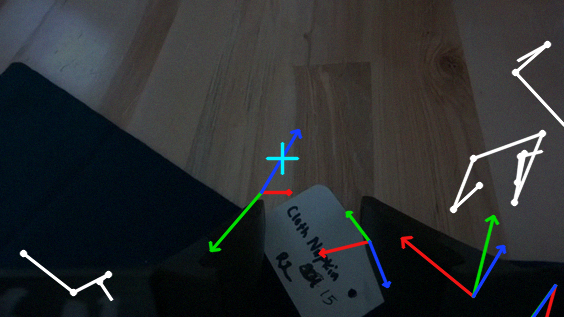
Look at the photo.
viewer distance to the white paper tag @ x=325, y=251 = 10 centimeters
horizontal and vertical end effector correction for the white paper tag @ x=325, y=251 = 0 centimeters to the right, then 1 centimeter down
